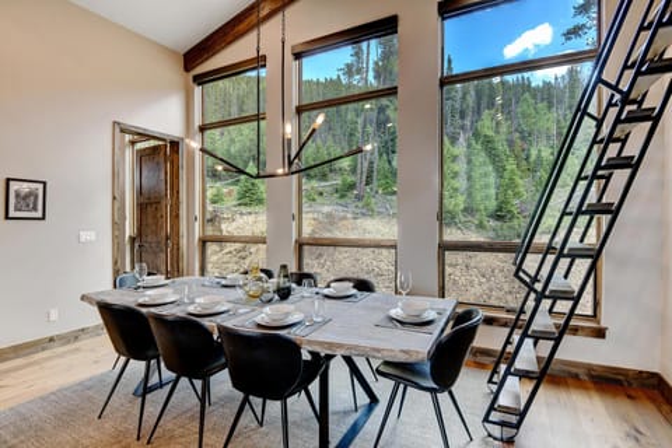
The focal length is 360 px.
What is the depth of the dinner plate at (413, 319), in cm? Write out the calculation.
Edges: (388, 314), (437, 316)
Physical size ≈ 29.9 cm
Size in the image = √((437 − 388)² + (316 − 314)²) = 49 px
Distance = focal length × physical size / size in the image = 360 × 29.9 / 49 = 219.7 cm
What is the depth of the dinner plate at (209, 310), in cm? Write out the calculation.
Edges: (186, 310), (230, 309)
Physical size ≈ 29.1 cm
Size in the image = √((230 − 186)² + (310 − 309)²) = 44 px
Distance = focal length × physical size / size in the image = 360 × 29.1 / 44 = 238.1 cm
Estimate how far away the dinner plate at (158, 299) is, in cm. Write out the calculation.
Edges: (137, 301), (179, 298)
Physical size ≈ 31.1 cm
Size in the image = √((179 − 137)² + (301 − 298)²) = 42 px
Distance = focal length × physical size / size in the image = 360 × 31.1 / 42 = 266.6 cm
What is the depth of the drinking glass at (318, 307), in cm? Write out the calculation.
Edges: (318, 295), (318, 322)
Physical size ≈ 16.6 cm
Size in the image = 322 − 295 = 27 px
Distance = focal length × physical size / size in the image = 360 × 16.6 / 27 = 221.3 cm
